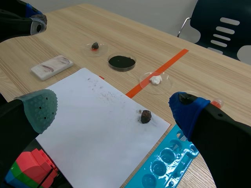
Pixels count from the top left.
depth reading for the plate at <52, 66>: 430 millimetres
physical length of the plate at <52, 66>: 100 millimetres
